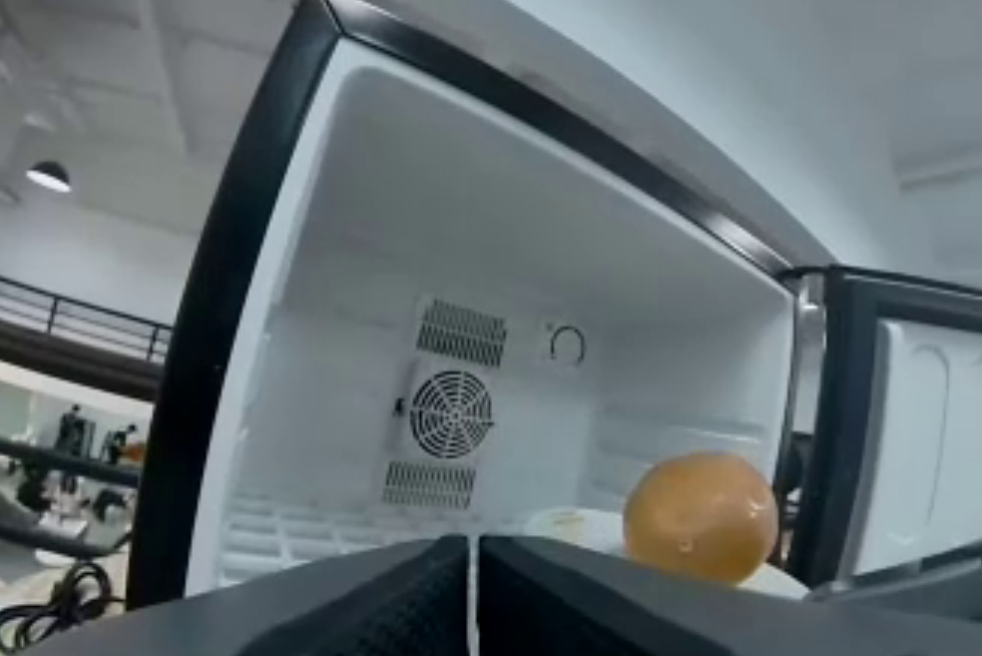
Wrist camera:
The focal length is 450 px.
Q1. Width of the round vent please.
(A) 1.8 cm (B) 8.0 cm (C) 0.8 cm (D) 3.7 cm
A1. (B) 8.0 cm

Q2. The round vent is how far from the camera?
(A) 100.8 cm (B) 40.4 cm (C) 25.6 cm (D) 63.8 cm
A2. (B) 40.4 cm

